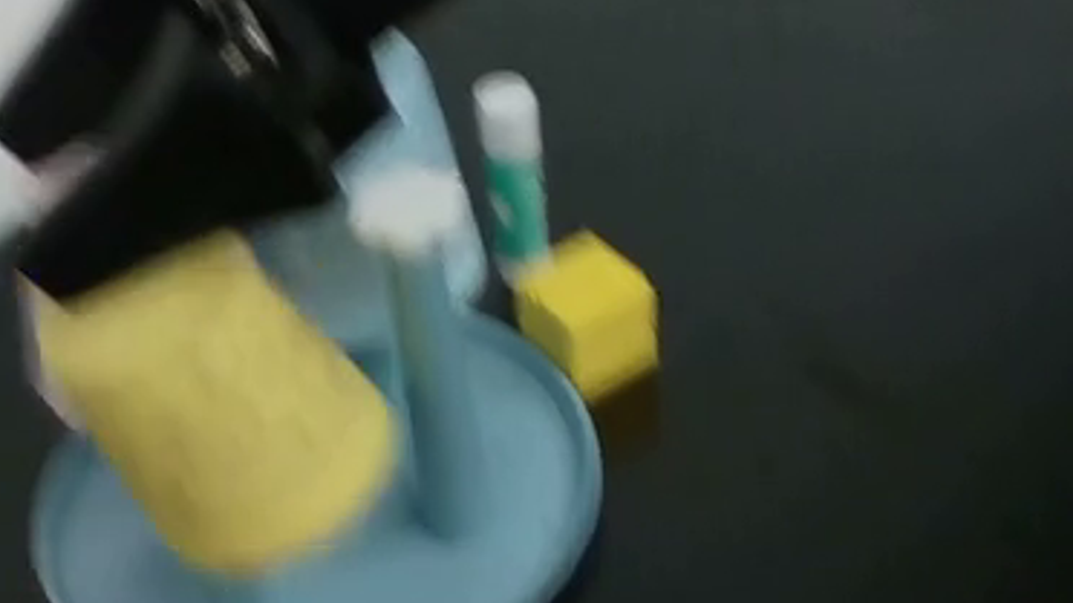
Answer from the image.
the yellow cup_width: 67 mm.
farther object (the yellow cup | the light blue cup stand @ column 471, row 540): The light blue cup stand.
